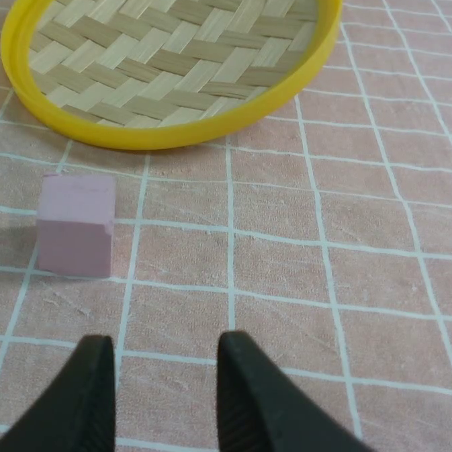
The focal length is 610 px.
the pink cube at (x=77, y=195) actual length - 0.047 m
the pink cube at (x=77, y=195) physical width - 0.033 m
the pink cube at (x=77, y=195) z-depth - 0.279 m
